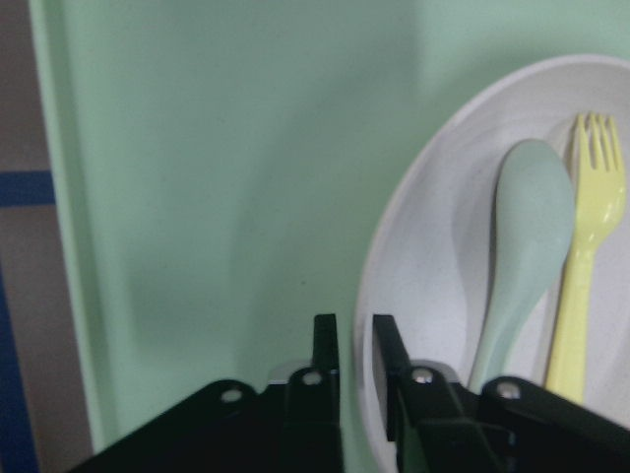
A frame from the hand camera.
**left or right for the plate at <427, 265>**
right

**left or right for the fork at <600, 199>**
right

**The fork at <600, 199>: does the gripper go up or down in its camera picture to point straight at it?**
up

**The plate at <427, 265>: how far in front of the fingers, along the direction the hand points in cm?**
1.8 centimeters

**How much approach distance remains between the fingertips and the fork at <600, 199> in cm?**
3.9 centimeters

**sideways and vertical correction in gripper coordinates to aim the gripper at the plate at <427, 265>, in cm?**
2.7 centimeters to the right, 2.4 centimeters up

